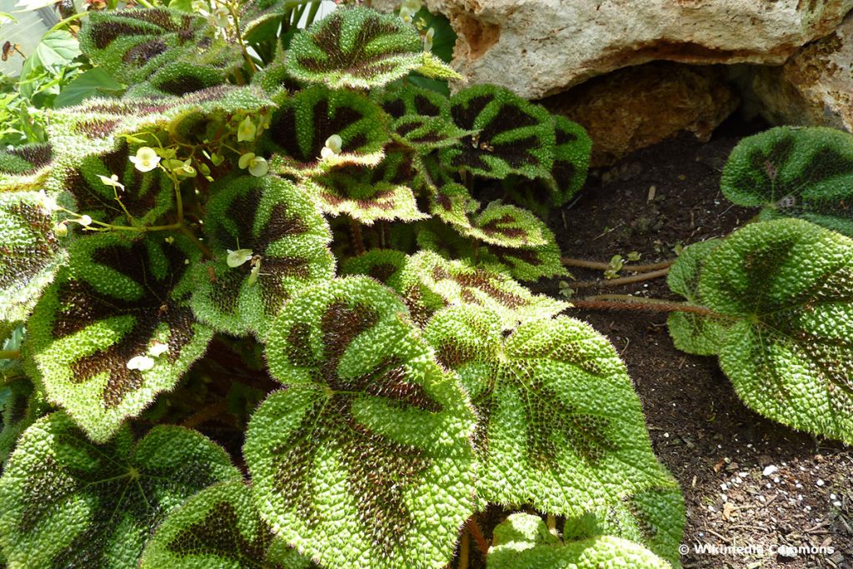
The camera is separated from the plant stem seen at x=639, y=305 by forty-nine centimetres.
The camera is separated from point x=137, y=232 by forty-one centimetres.
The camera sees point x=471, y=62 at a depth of sixty-one centimetres.
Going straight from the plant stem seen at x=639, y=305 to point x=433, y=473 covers twenty-two centimetres.
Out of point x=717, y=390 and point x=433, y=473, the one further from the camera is point x=717, y=390.
